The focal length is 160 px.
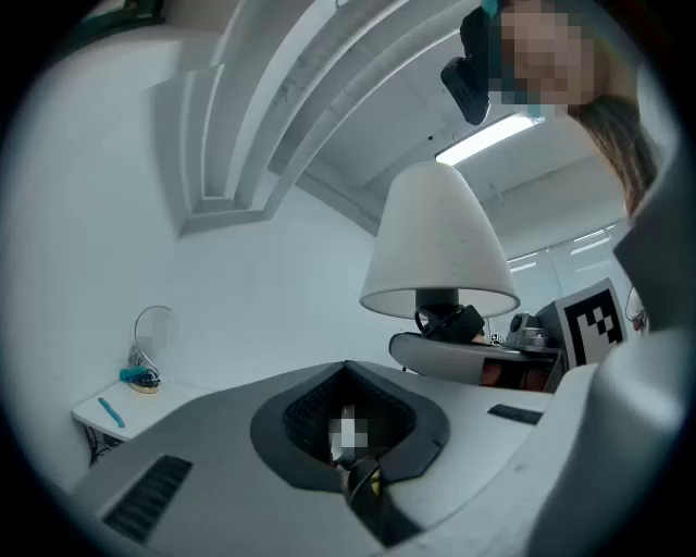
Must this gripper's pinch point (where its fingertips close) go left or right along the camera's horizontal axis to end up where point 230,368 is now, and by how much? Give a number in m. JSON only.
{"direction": "left", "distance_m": 0.731}

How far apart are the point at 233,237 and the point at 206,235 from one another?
0.190m

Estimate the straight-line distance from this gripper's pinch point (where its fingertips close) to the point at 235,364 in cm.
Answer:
111.0

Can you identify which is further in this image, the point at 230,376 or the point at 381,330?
the point at 381,330

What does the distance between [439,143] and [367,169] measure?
1.118 metres

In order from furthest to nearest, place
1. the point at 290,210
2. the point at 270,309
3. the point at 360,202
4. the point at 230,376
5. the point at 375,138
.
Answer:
the point at 360,202 → the point at 375,138 → the point at 290,210 → the point at 270,309 → the point at 230,376

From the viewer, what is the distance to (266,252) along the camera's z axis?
45.61 inches

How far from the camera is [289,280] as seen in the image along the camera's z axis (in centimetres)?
122.9

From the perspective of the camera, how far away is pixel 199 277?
81.4 centimetres

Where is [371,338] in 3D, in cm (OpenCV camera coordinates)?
(22.7, 61.7, 161.6)

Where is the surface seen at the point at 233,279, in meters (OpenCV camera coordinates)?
(-0.767, 0.002, 0.957)

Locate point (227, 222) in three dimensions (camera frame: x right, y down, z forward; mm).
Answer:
(-887, -412, 1008)

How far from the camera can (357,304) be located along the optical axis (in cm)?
162.2

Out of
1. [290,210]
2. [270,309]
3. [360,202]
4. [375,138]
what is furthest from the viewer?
[360,202]

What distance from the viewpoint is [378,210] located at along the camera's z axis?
2.739 m

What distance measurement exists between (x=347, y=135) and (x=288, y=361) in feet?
8.506

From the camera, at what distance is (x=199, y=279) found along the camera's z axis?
813 mm

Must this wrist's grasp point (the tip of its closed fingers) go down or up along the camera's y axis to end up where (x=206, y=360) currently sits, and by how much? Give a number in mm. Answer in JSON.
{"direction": "down", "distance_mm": 426}

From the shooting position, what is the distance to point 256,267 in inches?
42.56

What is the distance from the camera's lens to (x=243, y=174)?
855 millimetres

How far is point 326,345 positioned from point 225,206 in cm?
135.6

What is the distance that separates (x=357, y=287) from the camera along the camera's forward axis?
5.524ft

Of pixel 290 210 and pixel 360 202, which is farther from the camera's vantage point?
pixel 360 202

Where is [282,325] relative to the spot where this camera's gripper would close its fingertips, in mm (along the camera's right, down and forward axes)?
(-482, 281, 983)

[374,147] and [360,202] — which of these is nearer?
[374,147]

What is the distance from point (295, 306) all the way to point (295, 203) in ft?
3.168

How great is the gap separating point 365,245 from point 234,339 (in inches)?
65.03
